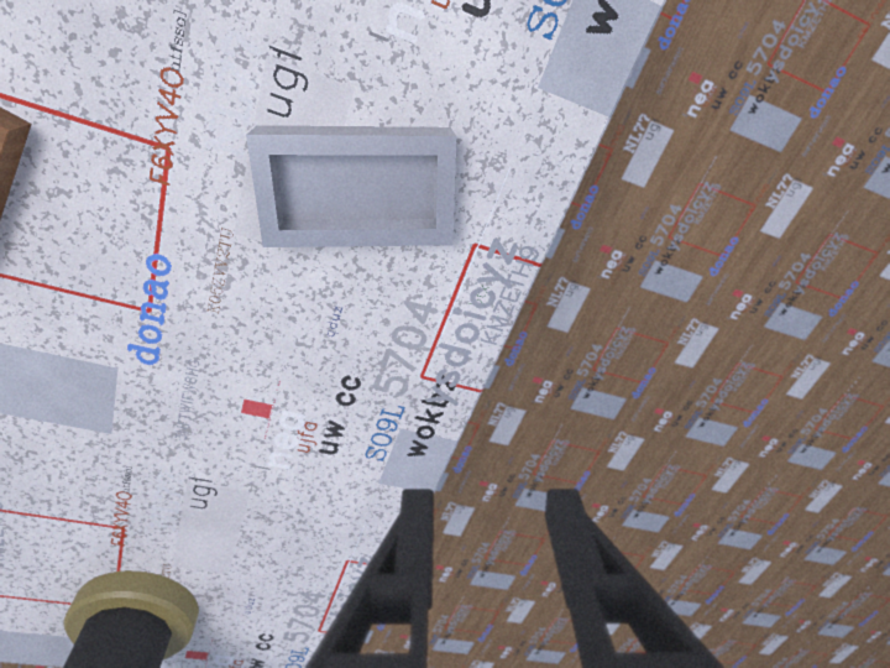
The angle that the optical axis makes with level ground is 59°.
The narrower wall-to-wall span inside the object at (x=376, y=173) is 3.6cm.
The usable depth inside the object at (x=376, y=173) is 1.6cm.
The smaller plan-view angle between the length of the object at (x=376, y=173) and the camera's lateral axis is 1°.
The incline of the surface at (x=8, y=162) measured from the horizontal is 90°.
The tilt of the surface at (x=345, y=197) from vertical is 90°.
